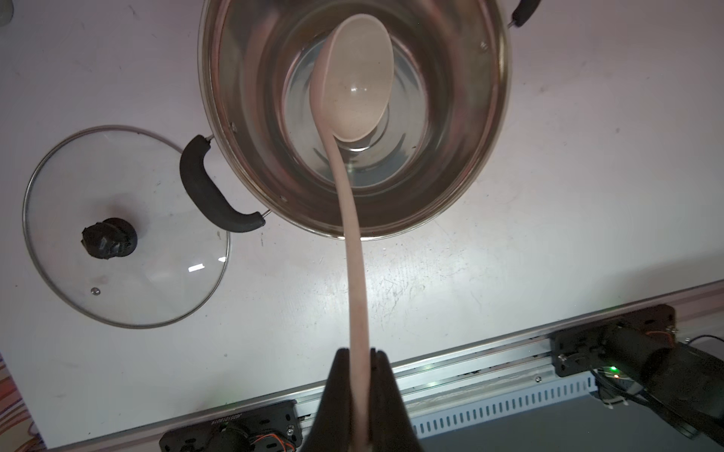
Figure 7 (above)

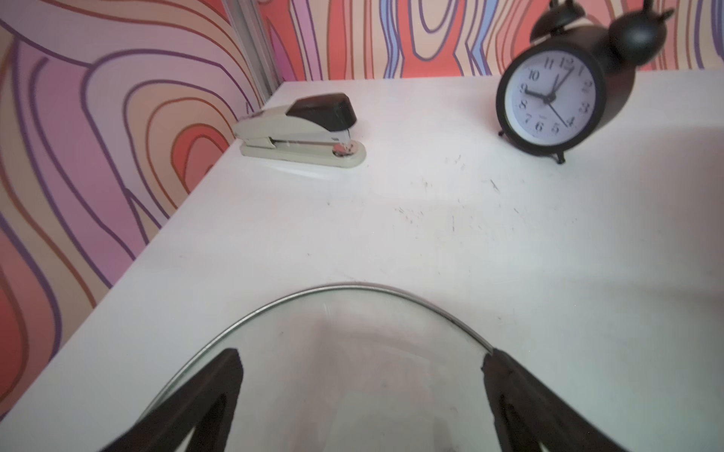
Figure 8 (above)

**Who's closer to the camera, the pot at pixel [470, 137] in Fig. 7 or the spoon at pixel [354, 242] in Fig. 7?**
spoon

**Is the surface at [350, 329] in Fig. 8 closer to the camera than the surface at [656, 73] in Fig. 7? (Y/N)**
Y.

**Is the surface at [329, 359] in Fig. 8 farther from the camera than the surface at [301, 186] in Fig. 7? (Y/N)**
N.

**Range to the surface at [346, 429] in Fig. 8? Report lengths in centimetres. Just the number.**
13.5

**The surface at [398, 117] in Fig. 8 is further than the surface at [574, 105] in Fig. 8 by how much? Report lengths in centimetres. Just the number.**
12.0

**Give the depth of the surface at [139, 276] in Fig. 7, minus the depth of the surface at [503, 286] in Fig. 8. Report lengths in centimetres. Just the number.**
16.9

